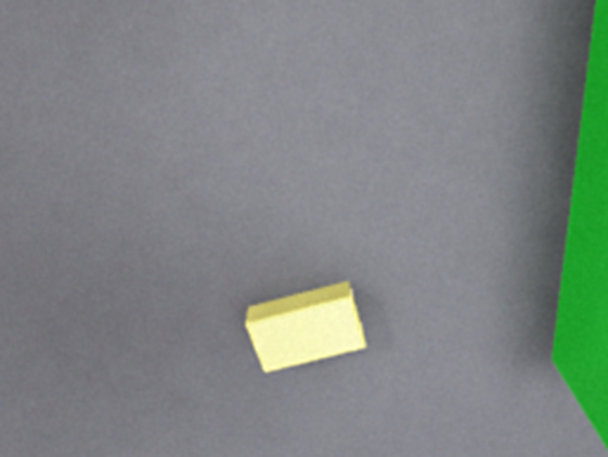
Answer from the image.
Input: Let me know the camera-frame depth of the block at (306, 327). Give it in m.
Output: 0.240 m
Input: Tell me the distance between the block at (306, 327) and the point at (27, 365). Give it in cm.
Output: 12.2 cm
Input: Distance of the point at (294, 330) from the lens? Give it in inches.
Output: 9.5 in
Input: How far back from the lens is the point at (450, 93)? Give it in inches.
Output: 8.7 in
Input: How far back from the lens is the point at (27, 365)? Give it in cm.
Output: 26.4 cm
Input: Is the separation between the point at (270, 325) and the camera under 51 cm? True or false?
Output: true
